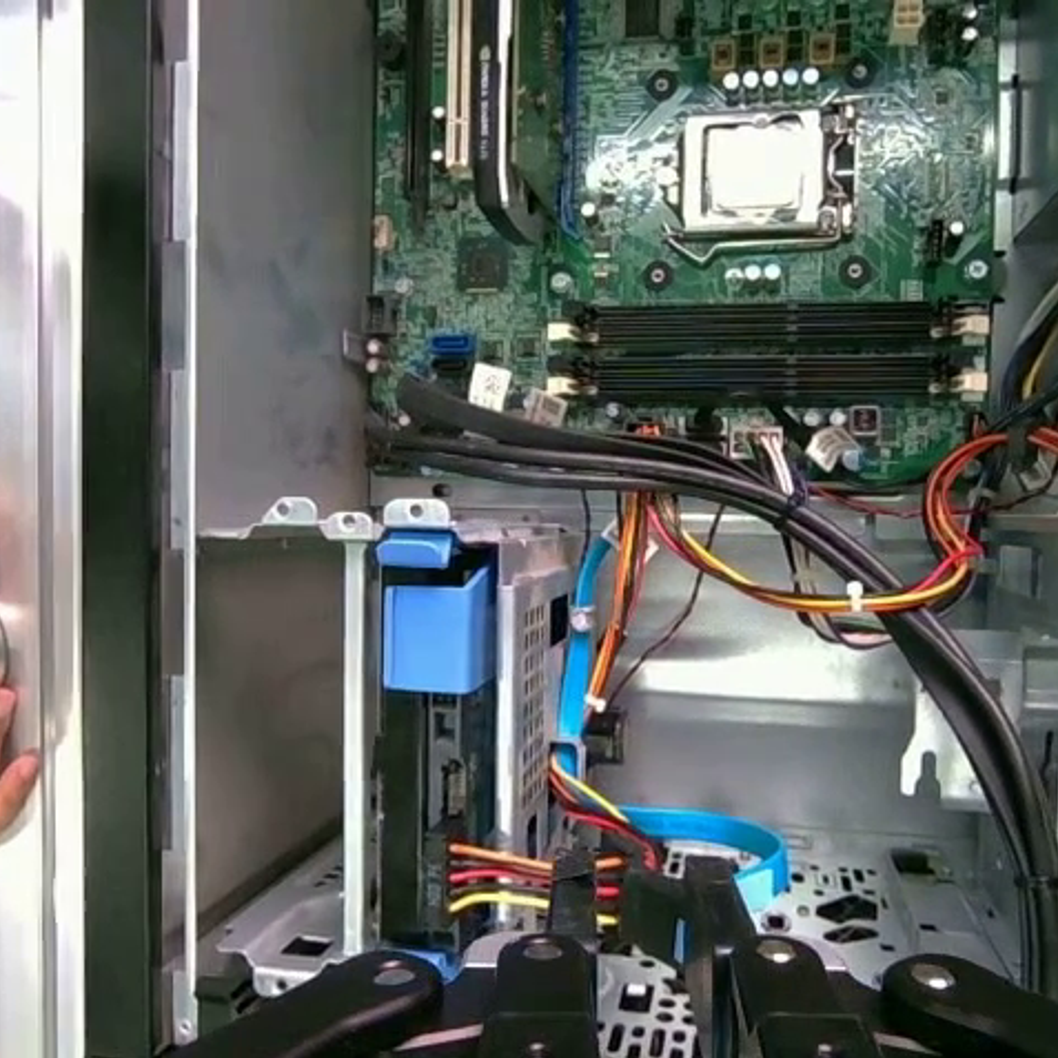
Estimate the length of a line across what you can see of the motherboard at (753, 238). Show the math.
Physical span ≈ 24.4 cm
Edges: (376, 235), (993, 241)
Apparent span = √((993 − 376)² + (241 − 235)²) = 617 px
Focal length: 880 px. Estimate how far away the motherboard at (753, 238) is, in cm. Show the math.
Depth = focal length × physical span / apparent span = 880 × 24.4 / 617 = 34.8 cm
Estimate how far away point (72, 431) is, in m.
0.42
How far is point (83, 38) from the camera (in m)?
0.21
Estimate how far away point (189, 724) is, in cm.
22.3
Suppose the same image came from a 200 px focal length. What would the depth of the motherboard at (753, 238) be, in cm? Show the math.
Depth = focal length × physical span / apparent span = 200 × 24.4 / 617 = 7.9 cm
